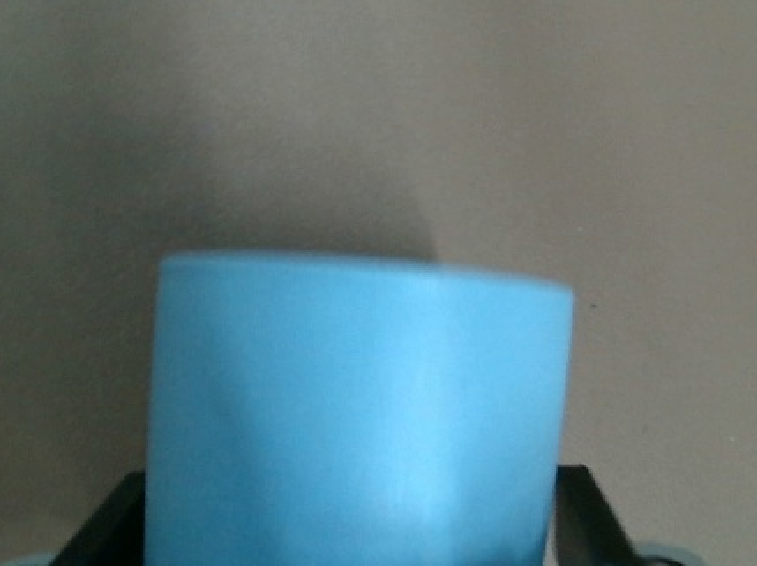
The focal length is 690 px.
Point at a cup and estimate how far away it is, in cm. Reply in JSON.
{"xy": [353, 438], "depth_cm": 10.4}
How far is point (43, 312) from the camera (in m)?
0.160
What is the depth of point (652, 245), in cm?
20.9
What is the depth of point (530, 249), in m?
0.198
